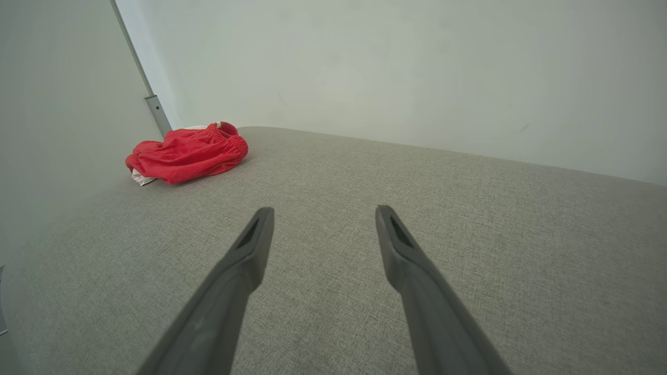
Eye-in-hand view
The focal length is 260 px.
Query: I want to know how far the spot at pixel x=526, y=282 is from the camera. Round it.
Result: 7 in.
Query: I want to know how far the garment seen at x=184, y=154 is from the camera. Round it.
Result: 15 in.
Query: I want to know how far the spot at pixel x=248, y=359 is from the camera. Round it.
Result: 6 in.
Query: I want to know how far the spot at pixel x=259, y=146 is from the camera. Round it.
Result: 17 in.
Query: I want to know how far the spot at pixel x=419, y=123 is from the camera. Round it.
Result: 21 in.
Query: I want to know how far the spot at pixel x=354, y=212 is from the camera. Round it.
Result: 10 in.
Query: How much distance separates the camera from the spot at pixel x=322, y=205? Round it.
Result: 10 in.
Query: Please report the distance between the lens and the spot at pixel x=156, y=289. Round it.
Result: 8 in.
